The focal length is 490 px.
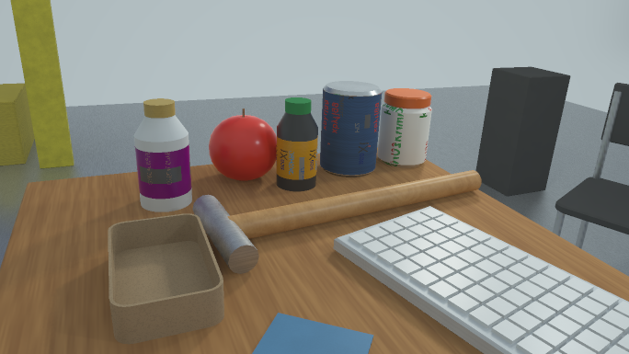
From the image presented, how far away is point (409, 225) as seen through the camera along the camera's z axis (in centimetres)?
47.0

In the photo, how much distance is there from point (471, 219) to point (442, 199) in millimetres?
54

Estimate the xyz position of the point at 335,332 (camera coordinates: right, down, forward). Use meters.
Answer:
(0.015, 0.109, 0.348)

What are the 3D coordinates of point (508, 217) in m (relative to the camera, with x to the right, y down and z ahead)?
(0.212, 0.044, 0.533)

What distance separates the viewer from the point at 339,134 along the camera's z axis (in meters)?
0.60

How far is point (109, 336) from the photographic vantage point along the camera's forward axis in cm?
34.1

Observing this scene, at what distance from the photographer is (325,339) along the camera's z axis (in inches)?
13.43

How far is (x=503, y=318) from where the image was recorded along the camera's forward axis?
0.35 meters

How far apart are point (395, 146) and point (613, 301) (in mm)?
334

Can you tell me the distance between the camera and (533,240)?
0.49 metres

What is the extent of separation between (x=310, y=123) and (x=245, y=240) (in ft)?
0.62

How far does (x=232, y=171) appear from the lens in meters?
0.57

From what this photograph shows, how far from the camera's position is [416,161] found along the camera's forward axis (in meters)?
0.66

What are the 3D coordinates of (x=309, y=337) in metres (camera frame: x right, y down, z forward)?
(-0.003, 0.111, 0.342)

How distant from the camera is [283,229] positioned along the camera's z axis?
475 mm

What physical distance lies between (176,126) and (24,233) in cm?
17.0

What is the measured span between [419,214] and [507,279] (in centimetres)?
12.2
